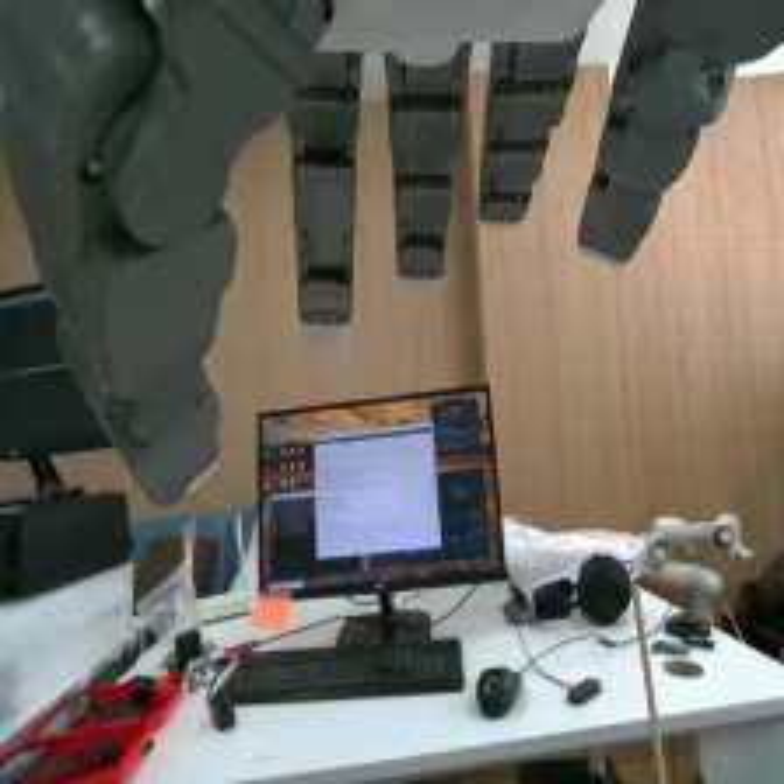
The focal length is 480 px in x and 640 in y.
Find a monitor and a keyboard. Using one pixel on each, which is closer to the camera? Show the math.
Monitor: at (376, 498), depth ≈ 104.9 cm
Keyboard: at (344, 673), depth ≈ 85.3 cm
Compare the depths: 85.3 < 104.9
Closer: keyboard
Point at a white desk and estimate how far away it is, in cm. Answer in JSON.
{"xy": [575, 708], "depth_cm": 71.1}
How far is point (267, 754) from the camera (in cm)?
67.8
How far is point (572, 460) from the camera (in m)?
2.572
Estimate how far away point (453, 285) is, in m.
2.868
